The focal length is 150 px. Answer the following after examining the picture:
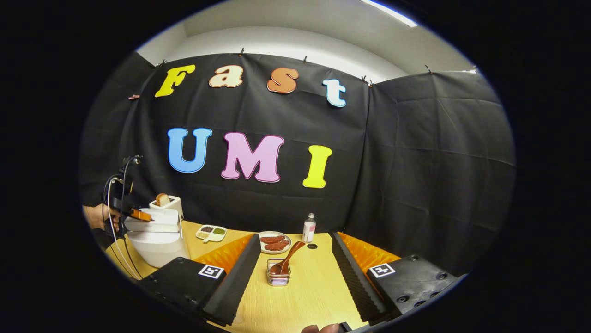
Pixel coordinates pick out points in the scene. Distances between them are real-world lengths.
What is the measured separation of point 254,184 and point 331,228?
26.29 inches

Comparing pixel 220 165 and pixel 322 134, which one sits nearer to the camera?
pixel 220 165

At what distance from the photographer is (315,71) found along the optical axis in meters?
0.93

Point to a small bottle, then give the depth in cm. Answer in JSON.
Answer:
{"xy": [309, 227], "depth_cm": 69.0}

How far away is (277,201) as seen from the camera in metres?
0.90

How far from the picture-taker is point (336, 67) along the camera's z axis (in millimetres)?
1014

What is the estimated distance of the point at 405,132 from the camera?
2.420 feet

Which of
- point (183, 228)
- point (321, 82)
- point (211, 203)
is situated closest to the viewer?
point (183, 228)

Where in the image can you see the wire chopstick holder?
(278, 274)

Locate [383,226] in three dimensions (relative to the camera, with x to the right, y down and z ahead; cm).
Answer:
(54.3, 40.3, 75.2)

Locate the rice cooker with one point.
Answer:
[154, 240]

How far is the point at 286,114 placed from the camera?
88.3 centimetres

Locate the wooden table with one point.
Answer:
[304,296]

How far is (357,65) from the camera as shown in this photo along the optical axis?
42.06 inches

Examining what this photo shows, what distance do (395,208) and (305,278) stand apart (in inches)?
25.93

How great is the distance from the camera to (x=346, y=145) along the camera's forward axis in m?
1.01

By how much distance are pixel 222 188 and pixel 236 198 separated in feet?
0.36

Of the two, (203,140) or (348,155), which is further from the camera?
(348,155)

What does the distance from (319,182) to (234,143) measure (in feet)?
1.98

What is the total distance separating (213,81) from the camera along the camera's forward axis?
703mm

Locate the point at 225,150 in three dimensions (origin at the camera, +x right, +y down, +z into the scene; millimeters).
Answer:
(-421, -134, 800)
